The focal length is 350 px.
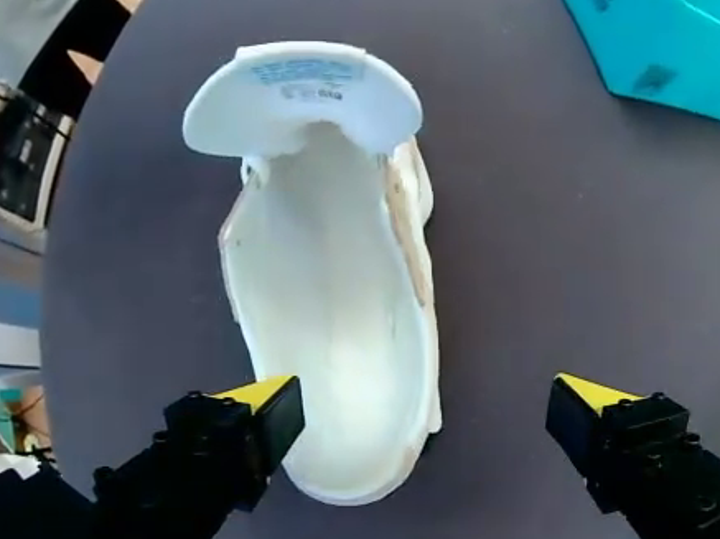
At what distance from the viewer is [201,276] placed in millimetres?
256

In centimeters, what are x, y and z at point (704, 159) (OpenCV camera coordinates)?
(36.6, -12.0, 22.1)

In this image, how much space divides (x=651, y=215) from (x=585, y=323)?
4.90 inches

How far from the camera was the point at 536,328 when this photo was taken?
0.22m

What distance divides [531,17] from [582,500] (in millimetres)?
479

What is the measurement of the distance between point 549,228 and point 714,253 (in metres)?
0.20

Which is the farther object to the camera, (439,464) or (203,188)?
(203,188)

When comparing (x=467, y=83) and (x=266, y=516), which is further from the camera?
(x=467, y=83)

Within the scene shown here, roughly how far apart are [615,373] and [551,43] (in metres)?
0.33

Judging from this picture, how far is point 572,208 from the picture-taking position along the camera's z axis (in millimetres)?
232

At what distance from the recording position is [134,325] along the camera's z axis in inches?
10.07

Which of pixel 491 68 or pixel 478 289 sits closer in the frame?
pixel 478 289

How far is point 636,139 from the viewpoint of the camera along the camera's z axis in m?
0.24

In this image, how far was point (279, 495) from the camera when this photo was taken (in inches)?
8.56

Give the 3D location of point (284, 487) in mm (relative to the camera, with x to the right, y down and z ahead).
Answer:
(-64, 160, 218)

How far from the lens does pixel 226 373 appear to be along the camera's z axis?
23.9cm

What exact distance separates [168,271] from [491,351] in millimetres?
259

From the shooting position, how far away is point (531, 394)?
21.1 cm

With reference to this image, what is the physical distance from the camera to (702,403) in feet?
0.59

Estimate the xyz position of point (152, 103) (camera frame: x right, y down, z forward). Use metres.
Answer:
(-0.241, -0.175, 0.304)

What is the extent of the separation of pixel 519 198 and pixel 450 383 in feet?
0.48
